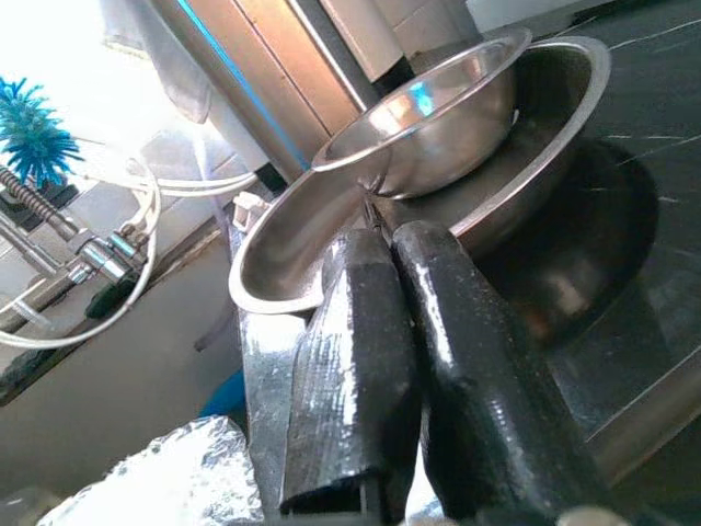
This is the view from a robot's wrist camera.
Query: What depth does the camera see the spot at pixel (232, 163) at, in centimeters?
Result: I'd say 53.3 centimeters.
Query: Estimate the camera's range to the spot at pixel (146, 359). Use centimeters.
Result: About 54.5 centimeters.
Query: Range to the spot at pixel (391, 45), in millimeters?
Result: 422 millimeters or so.
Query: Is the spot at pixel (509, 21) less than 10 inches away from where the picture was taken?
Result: No
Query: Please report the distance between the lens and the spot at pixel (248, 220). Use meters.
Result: Depth: 0.371 meters.
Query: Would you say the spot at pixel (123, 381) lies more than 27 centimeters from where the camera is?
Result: Yes
